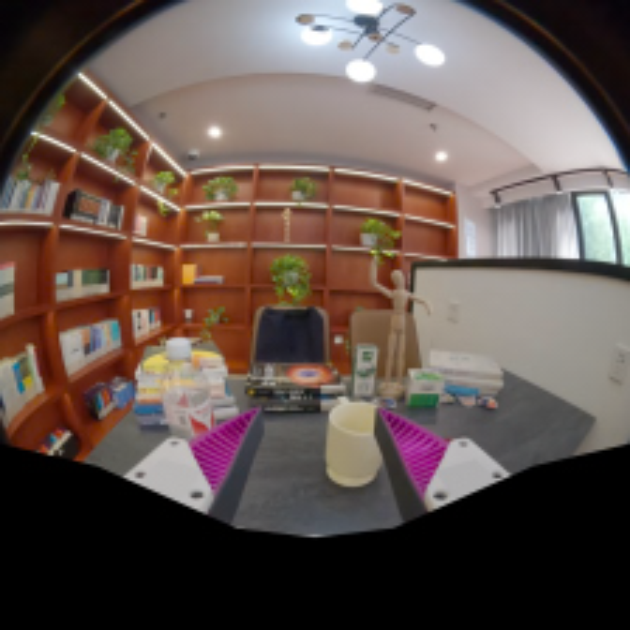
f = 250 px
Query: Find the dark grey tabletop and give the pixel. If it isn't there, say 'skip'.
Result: column 296, row 479
